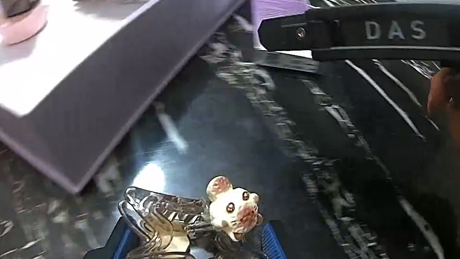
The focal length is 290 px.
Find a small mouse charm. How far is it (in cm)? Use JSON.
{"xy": [233, 210], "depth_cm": 9.9}
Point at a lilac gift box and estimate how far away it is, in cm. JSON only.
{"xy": [61, 95], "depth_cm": 10.0}
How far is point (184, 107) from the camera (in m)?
0.166
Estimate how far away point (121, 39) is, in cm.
11.8
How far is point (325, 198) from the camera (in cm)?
13.6
